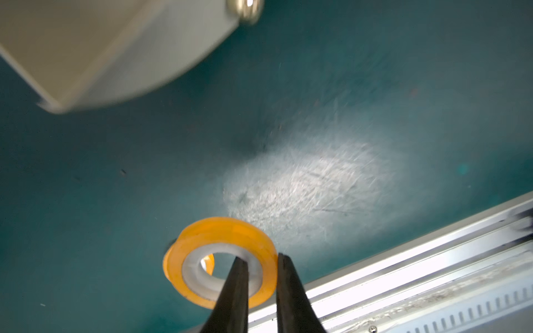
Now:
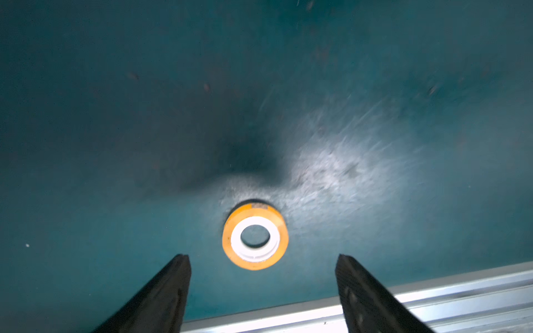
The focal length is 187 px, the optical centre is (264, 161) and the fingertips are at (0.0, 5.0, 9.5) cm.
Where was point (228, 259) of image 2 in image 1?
[184, 298]
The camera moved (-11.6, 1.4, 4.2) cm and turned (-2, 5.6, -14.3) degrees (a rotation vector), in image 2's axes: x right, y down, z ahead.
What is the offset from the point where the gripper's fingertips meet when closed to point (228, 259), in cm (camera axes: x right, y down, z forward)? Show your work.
Same point in image 1: (184, 298)
Lens distortion: small
Corrected for the turn = (184, 298) rotated by (2, -5.6, 14.3) degrees = (131, 269)
Disparity in x = 131 − 228 = -97 px
Pixels from centre = 131 − 264 = -133 px
Depth = (focal length × move right − pixels from centre × move ahead) / disparity = (187 × (-11.6) − (-133) × 4.2) / (-97) = (-2169.2 − (-558.6)) / (-97) = -1610.6 / (-97) = 16.6 cm
Right of the camera ≈ -3.2 cm
Down from the camera ≈ 8.2 cm
From the fingertips = (right, down, depth) − fingertips = (-3.2, 8.2, 16.6) − (0.0, 5.0, 9.5) = (-3.2, 3.2, 7.1) cm
Between the fingers? no
